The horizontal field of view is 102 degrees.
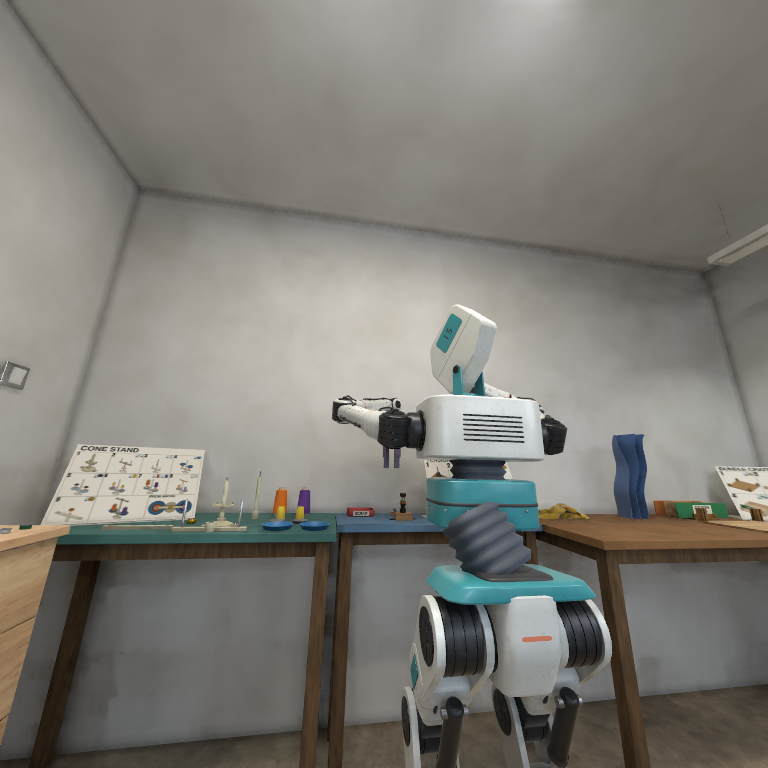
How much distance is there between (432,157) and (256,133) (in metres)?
0.814

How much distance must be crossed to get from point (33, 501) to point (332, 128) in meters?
1.971

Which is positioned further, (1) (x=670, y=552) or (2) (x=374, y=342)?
(2) (x=374, y=342)

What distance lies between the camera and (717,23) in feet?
3.327

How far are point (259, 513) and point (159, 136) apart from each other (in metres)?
1.776

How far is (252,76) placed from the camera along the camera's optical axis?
1.185m

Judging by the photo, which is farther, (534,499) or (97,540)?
(97,540)

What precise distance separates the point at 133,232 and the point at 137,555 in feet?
5.245

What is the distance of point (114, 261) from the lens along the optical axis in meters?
1.551

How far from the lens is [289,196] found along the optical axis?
1.710 meters

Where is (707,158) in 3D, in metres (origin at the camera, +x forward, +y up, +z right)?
(1.446, 1.060, 1.520)

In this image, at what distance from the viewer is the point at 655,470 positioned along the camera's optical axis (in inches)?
69.71

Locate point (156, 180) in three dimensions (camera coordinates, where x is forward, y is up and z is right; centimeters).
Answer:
(163.4, 108.1, -120.8)

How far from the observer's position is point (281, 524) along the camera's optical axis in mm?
1093

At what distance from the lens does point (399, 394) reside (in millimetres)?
1636

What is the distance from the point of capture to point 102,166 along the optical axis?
1.437 metres

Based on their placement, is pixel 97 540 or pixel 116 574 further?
pixel 116 574

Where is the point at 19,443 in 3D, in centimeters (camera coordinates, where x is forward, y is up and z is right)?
(114.3, -22.1, -135.3)

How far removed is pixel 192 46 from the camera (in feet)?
3.623

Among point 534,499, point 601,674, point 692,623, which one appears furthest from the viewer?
point 692,623

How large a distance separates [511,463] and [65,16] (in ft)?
8.171

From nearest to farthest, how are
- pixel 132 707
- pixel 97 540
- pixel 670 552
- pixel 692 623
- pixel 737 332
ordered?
pixel 97 540 < pixel 670 552 < pixel 132 707 < pixel 692 623 < pixel 737 332

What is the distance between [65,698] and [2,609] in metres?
0.881
